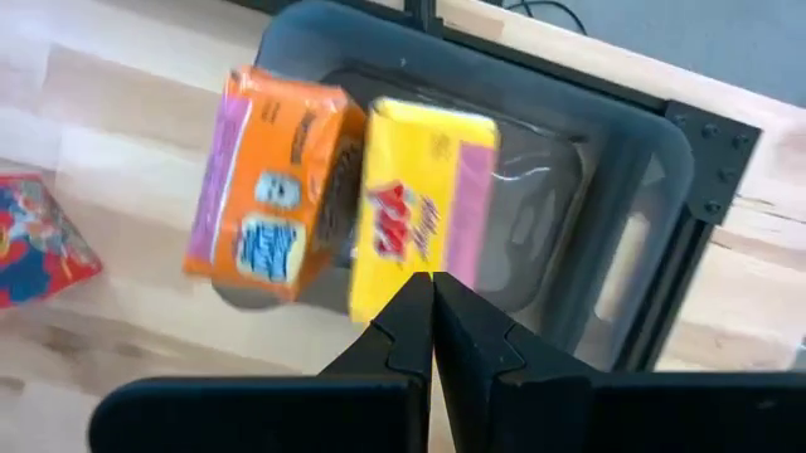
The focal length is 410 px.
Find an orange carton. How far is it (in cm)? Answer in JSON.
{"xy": [278, 200], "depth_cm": 13.0}
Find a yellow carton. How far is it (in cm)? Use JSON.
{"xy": [432, 145], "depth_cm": 13.4}
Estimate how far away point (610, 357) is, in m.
0.274
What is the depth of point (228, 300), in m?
0.272
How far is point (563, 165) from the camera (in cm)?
26.3
